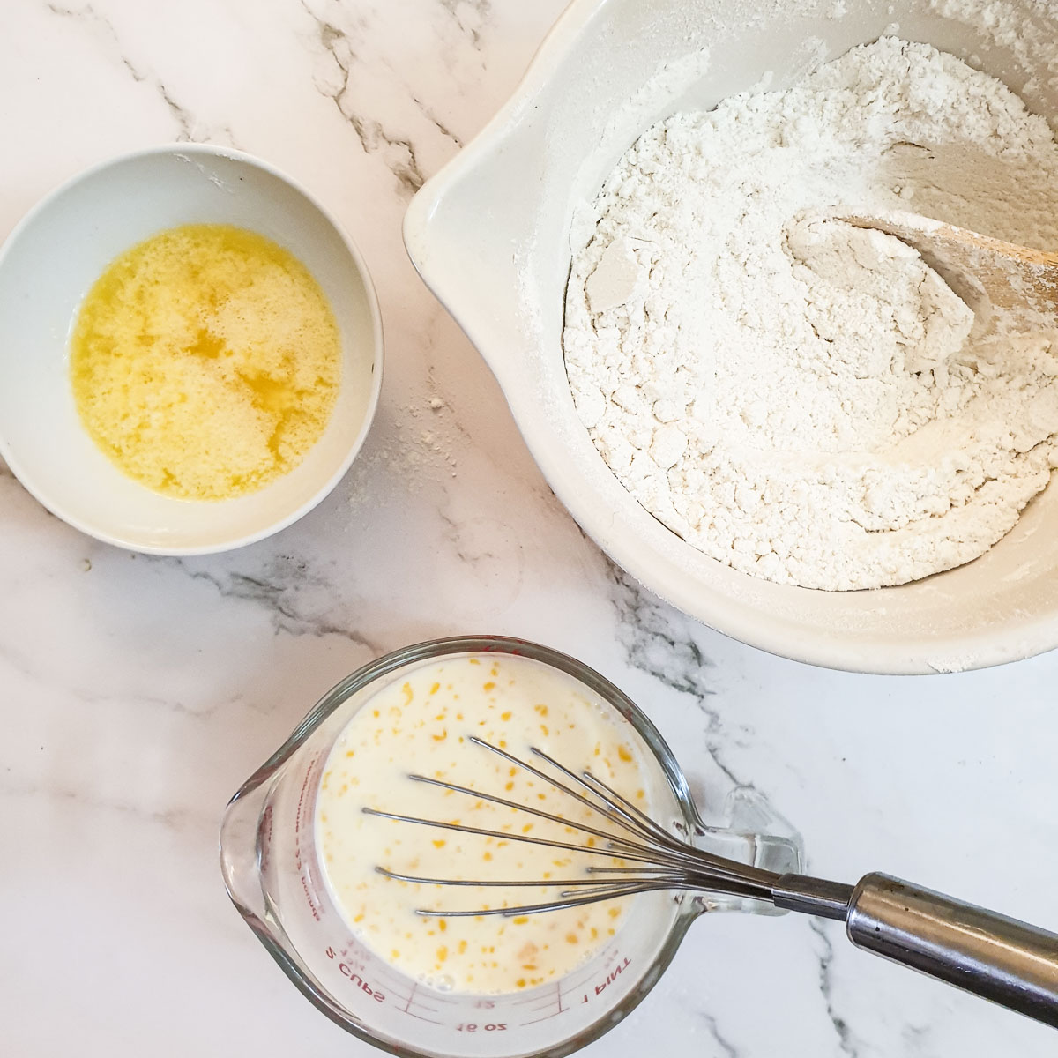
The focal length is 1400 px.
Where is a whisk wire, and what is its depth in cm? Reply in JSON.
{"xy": [623, 846], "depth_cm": 39.5}
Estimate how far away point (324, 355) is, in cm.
41.8
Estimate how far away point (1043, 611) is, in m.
0.347
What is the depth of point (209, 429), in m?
0.417
